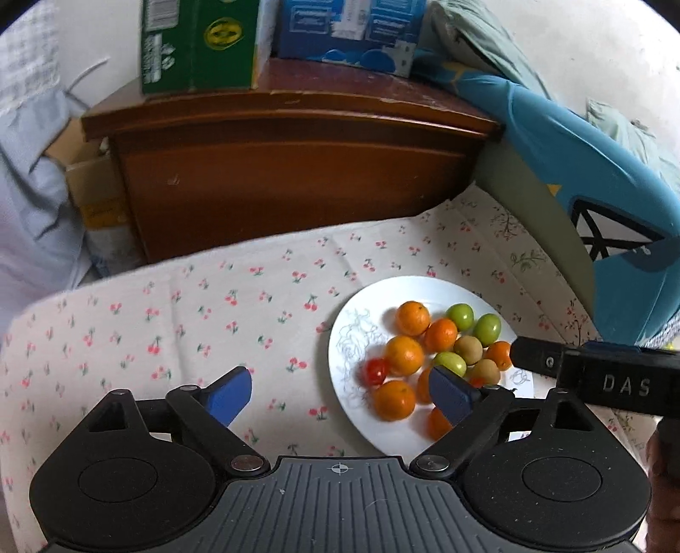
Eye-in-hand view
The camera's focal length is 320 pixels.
Input: How far back from the lens is the spot at pixel <552, 202>?
Output: 28.9 cm.
Input: Estimate how far the spot at pixel <552, 202> lies from the spot at pixel <264, 130> in the physical scene.
Output: 32.1 cm.
Input: how much further is the spot at pixel <450, 66> than the spot at pixel <264, 130> from the cam
Output: 12.1 cm.
Input: Is the spot at pixel <290, 393> more remote from the camera than the spot at pixel <282, 42>? Reply YES or NO.
Output: NO.
